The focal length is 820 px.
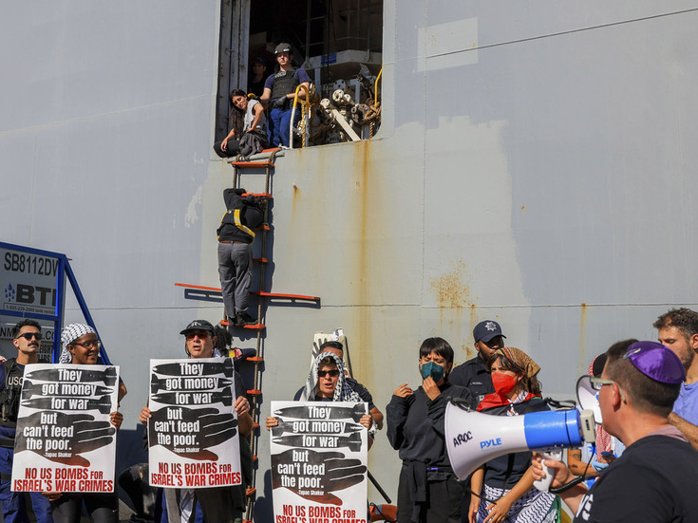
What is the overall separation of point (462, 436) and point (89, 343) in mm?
3658

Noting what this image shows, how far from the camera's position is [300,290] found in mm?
9016

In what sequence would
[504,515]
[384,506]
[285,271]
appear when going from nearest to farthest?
[504,515]
[384,506]
[285,271]

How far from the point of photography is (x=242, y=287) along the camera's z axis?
29.4 ft

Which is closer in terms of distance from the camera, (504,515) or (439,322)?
(504,515)

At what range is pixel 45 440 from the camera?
6.53 m

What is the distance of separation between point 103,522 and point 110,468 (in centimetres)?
45

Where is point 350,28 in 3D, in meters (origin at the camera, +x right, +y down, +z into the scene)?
(0.03, -3.97, 13.93)

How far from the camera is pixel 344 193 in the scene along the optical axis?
8.93 metres

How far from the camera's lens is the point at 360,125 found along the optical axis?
1028 cm

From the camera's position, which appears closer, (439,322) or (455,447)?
(455,447)

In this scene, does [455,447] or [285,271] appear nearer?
[455,447]

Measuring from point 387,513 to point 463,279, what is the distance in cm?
233

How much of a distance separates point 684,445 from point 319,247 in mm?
6512

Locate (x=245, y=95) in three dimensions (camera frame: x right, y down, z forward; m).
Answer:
(-1.26, -2.03, 9.95)

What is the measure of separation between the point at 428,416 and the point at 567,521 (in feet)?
3.86

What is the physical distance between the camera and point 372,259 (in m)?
8.63

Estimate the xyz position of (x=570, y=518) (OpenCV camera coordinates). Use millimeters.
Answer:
(1528, 1779, 5748)

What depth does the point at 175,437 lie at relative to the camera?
21.0 feet

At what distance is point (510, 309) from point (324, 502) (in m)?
2.79

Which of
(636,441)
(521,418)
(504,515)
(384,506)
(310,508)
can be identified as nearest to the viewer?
(636,441)

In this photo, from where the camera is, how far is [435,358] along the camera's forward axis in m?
5.89

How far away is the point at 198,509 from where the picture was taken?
6609mm
